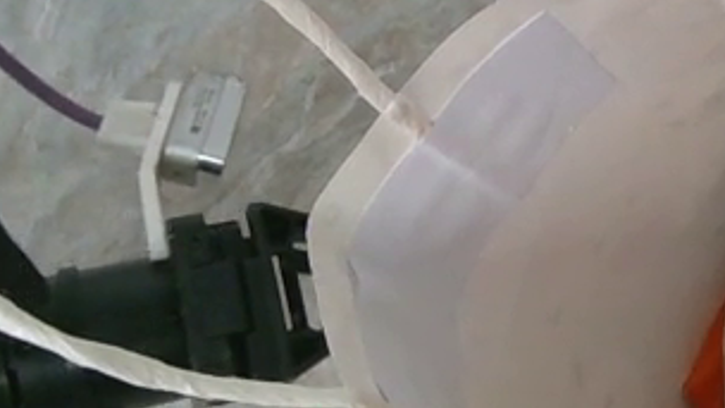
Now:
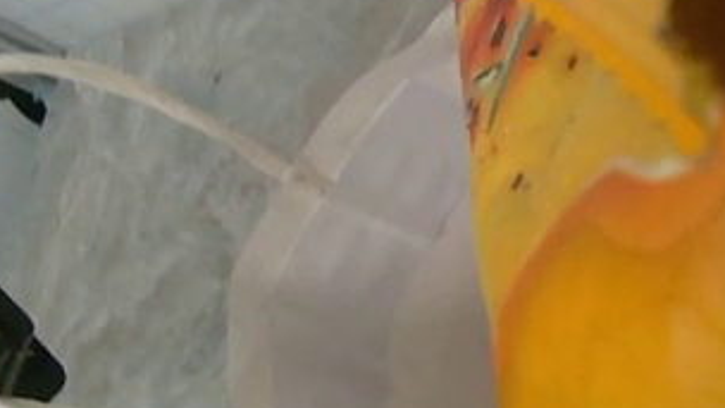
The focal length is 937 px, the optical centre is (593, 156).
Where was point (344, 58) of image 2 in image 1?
out of view
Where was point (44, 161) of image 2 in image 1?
out of view
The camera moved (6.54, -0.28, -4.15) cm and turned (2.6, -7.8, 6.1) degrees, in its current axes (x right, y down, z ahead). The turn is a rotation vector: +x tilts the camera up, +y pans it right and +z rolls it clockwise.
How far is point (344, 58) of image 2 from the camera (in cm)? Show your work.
Match in image 1: out of view, so can't triangulate
Estimated depth ≈ 68.9 cm
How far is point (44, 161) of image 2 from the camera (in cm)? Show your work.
Match in image 1: out of view, so can't triangulate
Estimated depth ≈ 86.7 cm
